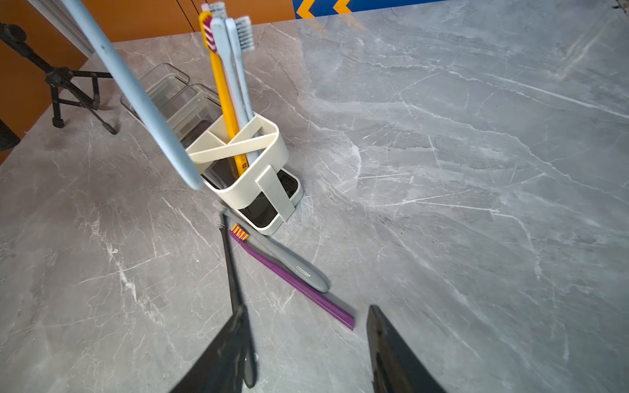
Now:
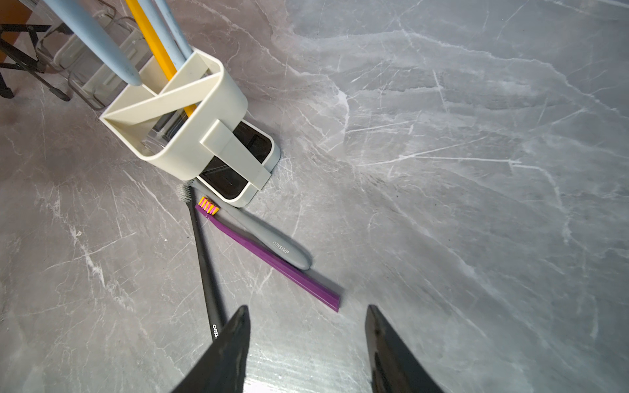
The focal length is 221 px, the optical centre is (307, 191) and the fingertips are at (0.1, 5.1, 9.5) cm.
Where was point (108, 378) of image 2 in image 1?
[133, 390]
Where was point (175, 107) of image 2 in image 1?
[235, 154]
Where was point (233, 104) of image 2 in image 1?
[281, 154]
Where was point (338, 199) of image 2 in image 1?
[352, 233]
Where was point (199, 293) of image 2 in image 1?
[227, 310]
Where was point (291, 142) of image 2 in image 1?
[312, 183]
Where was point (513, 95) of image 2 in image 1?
[490, 159]
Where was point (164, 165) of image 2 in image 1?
[227, 197]
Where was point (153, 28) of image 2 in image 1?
[231, 98]
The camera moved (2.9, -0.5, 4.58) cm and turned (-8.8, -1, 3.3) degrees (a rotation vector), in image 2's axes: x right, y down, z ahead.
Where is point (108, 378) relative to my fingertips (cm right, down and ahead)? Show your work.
Same point in image 1: (133, 390)
Lens distortion: small
Without the rotation = (133, 390) rotated by (8.8, 1, -3.3) degrees = (168, 342)
Parallax in x = 168 - 108 = 60 px
Pixels from centre = 168 - 307 = -139 px
Depth = (focal length * move right - pixels from centre * move ahead) / parallax = (221 * 2.9 - (-139) * 4.58) / 60 = (640.9 - (-636.62)) / 60 = 1277.52 / 60 = 21.3 cm
Right of the camera ≈ -19.2 cm
Down from the camera ≈ 16.9 cm
Offset = (right, down, depth) - fingertips = (-19.2, 16.9, 21.3) - (0.1, 5.1, 9.5) = (-19.3, 11.8, 11.8) cm
Would the fingertips close on that exact spot? no
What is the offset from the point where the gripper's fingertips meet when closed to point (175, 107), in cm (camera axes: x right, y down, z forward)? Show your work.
Same point in image 1: (235, 154)
Lens distortion: small
Without the rotation = (235, 154) rotated by (8.8, 1, -3.3) degrees = (234, 123)
Parallax in x = 234 - 175 = 59 px
Pixels from centre = 234 - 307 = -73 px
Depth = (focal length * move right - pixels from centre * move ahead) / parallax = (221 * 2.9 - (-73) * 4.58) / 59 = (640.9 - (-334.34)) / 59 = 975.24 / 59 = 16.5 cm
Right of the camera ≈ -9.9 cm
Down from the camera ≈ -5.8 cm
Offset = (right, down, depth) - fingertips = (-9.9, -5.8, 16.5) - (0.1, 5.1, 9.5) = (-10.0, -10.9, 7.0) cm
Would the fingertips close on that exact spot? no
